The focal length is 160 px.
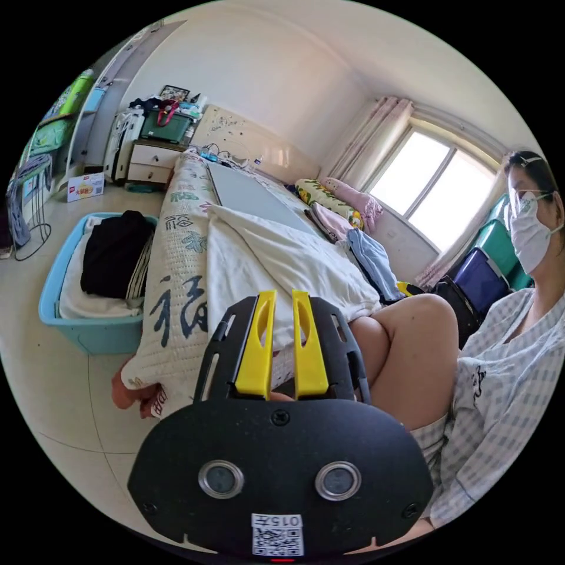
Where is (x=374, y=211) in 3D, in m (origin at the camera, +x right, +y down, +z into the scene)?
(1.100, -0.953, 1.744)

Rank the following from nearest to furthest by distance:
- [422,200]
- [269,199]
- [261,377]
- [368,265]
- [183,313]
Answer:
1. [261,377]
2. [183,313]
3. [368,265]
4. [269,199]
5. [422,200]

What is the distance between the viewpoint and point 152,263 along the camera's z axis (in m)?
0.257

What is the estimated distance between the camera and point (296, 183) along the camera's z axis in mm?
2112

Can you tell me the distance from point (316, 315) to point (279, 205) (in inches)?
38.76

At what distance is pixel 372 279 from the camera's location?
2.344 feet

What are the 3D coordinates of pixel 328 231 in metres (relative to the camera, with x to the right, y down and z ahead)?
(0.278, -0.368, 0.997)

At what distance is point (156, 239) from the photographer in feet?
0.986

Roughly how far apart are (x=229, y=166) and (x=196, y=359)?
1.990 m

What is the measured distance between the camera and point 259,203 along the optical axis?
29.11 inches

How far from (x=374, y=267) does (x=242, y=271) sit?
0.659 meters

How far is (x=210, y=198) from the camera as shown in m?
0.539

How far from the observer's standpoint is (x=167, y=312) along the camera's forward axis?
191 millimetres

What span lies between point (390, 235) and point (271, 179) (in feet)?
6.627

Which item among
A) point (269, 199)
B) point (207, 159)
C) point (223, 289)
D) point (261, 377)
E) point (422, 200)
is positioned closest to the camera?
point (261, 377)

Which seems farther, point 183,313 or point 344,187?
point 344,187

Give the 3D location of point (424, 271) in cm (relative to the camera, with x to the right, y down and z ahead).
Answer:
(162.3, -20.6, 151.8)

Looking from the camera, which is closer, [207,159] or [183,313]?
[183,313]

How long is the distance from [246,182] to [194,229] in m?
1.028

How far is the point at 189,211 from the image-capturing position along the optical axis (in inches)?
15.22

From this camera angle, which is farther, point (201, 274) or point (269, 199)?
point (269, 199)

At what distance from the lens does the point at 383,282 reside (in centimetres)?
67.7

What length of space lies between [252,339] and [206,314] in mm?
157
